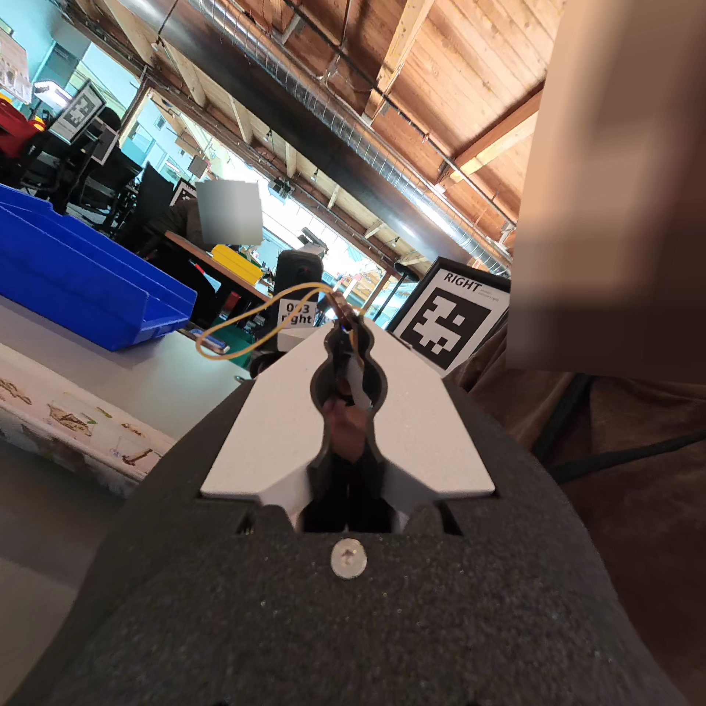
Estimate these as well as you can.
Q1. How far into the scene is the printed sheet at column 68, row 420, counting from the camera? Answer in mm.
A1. around 200 mm

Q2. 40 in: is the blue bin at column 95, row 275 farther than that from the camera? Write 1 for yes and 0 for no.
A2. 0

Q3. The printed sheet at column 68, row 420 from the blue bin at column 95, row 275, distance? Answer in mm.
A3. around 277 mm

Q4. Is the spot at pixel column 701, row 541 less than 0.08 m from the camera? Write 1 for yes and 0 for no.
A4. 0

